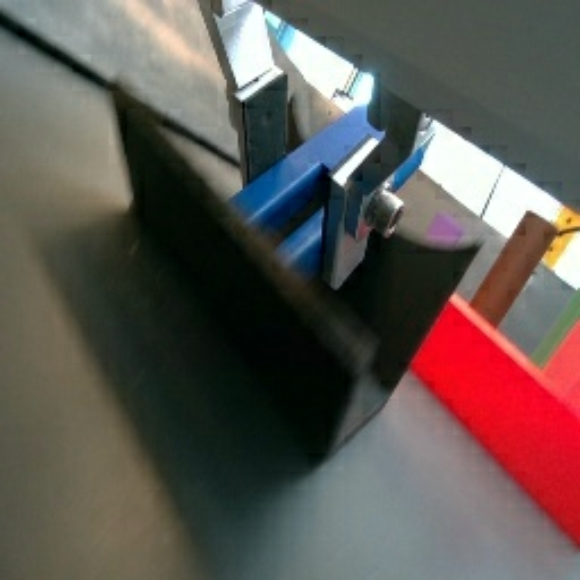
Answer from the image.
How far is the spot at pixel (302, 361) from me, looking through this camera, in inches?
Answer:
Roughly 3.7 in.
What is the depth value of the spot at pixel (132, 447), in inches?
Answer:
That's 2.9 in.
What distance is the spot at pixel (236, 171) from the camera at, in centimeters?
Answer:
Maybe 41.9 cm.
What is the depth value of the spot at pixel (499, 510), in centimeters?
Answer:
Looks like 17.5 cm.
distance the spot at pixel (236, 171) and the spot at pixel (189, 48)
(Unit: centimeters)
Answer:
11.0 cm
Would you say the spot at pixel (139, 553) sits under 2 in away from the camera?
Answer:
Nope
